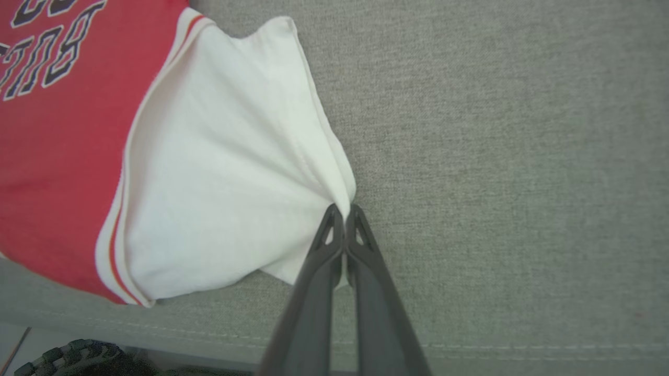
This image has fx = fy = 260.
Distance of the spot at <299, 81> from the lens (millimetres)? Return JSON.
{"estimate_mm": 117}

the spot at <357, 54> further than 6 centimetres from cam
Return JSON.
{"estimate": true}

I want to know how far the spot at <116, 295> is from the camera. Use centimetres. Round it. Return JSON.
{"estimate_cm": 13}

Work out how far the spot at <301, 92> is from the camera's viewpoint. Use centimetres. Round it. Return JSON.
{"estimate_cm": 12}

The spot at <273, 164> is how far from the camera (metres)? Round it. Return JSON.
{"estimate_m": 0.11}

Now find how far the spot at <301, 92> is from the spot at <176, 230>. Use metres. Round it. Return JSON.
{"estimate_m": 0.09}

